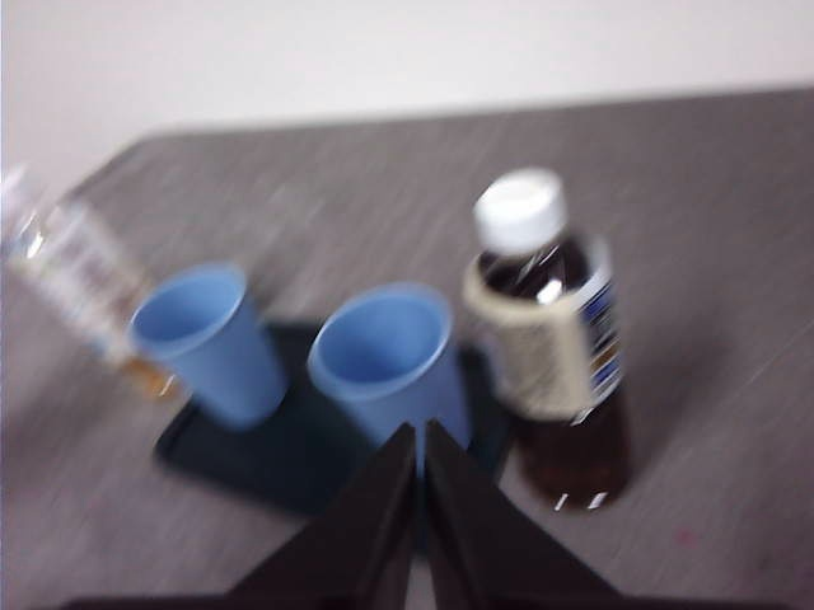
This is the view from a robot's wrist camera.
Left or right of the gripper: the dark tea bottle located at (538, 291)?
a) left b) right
b
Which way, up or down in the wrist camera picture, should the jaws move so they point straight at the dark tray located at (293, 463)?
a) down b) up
a
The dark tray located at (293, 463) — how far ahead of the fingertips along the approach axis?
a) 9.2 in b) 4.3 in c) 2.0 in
a
